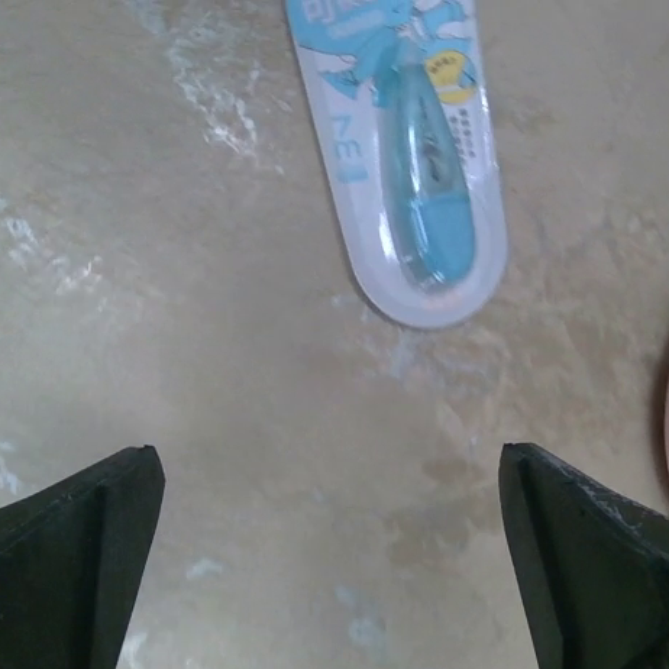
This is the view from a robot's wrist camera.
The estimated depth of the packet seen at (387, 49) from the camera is 25 centimetres.
